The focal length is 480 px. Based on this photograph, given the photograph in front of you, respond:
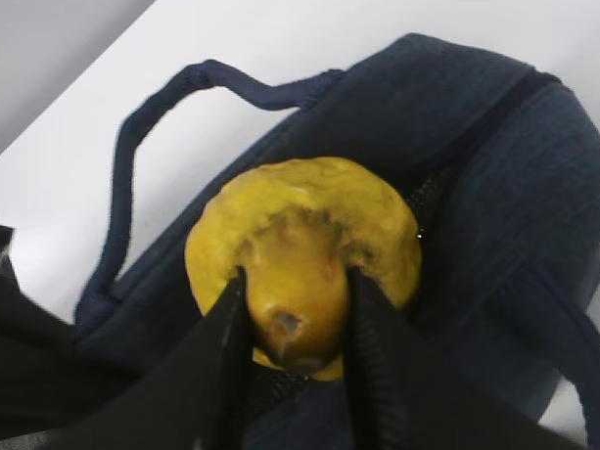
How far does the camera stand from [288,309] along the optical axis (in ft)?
0.333

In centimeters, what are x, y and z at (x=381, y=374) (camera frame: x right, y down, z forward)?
(1.4, 2.5, 8.2)

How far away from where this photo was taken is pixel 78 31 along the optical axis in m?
0.530

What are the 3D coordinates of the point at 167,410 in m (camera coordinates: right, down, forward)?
(-0.018, 0.026, 0.068)

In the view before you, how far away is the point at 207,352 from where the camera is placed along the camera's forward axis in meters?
0.085

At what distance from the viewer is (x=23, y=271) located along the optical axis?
0.497 metres

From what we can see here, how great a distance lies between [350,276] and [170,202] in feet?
1.146

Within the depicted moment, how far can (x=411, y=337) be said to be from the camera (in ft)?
0.294

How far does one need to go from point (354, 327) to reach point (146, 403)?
4.8 centimetres

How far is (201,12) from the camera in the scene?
502 mm

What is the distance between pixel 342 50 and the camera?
1.337 feet

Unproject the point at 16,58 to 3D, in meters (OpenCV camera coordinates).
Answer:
(-0.304, -0.179, 0.514)

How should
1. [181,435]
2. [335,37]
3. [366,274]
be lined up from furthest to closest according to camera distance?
[335,37], [366,274], [181,435]

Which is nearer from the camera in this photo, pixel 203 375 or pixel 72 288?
pixel 203 375

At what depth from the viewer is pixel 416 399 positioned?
7.0 cm

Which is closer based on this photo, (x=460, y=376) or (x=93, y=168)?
(x=460, y=376)

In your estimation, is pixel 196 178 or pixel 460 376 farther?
pixel 196 178

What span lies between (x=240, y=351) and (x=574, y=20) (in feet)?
1.151

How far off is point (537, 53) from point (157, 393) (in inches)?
13.89

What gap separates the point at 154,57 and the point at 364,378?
496mm

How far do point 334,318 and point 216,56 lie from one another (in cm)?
42.1

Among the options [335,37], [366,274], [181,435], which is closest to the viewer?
[181,435]

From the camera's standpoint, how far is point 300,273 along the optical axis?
10.5 centimetres
